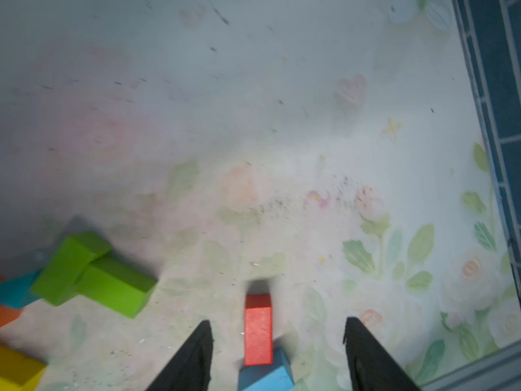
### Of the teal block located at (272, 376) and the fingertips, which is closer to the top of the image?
The fingertips.

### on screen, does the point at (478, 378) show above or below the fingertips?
Below.

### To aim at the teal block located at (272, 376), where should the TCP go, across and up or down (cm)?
Left: 0.1 centimetres and down: 17.9 centimetres.

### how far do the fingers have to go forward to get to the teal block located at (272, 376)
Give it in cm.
7.0 centimetres.

